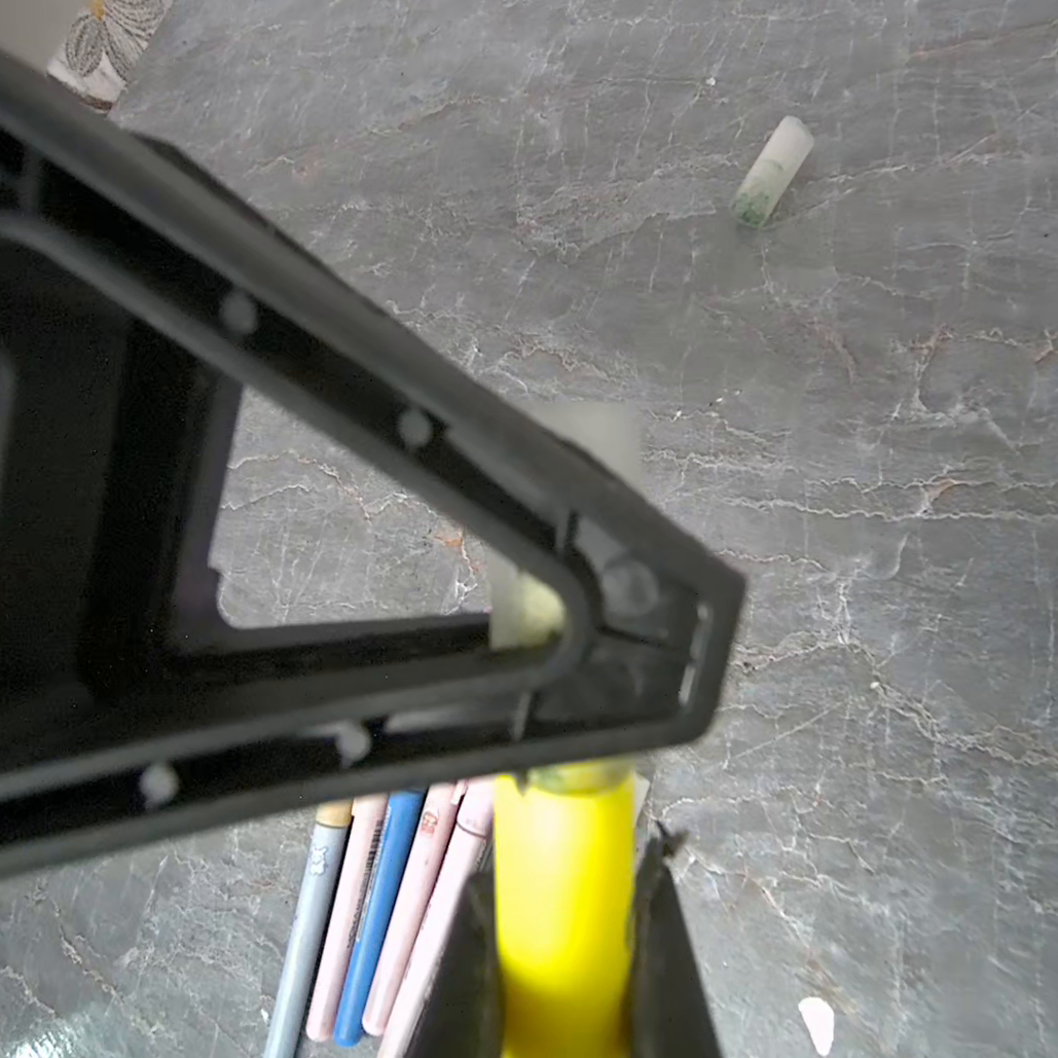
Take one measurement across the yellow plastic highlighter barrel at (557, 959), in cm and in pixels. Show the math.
Physical size ≈ 1.4 cm
Opposite edges: (500, 959), (629, 959)
Size in pixels = 629 - 500 = 129 px
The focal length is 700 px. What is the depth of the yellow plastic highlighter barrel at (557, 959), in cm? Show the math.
Distance from the camera = focal length × physical size / size in pixels = 700 × 1.4 / 129 = 7.6 cm
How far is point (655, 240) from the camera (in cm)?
28.8
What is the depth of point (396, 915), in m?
0.24
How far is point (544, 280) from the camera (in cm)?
30.8
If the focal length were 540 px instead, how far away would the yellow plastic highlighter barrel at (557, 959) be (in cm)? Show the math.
Distance from the camera = focal length × physical size / size in pixels = 540 × 1.4 / 129 = 5.9 cm
